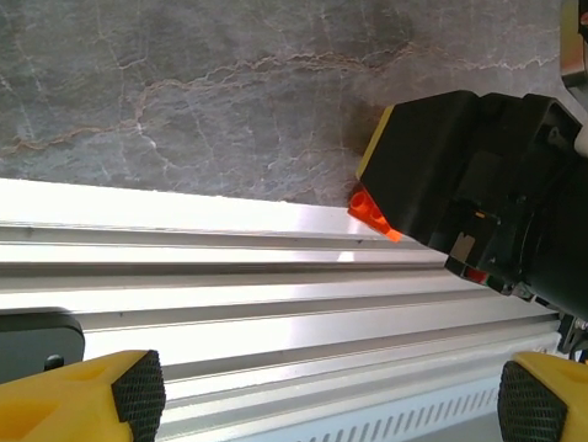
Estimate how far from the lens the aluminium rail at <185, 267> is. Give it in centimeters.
Roughly 21.5 centimeters from the viewpoint.

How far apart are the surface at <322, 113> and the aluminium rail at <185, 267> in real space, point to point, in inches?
Looks like 3.6 inches.

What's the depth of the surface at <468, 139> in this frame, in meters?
Its depth is about 0.178 meters.

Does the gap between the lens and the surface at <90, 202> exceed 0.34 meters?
nope

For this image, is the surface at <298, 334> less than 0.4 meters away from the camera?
yep

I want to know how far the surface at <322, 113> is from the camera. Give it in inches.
It's about 8.6 inches away.

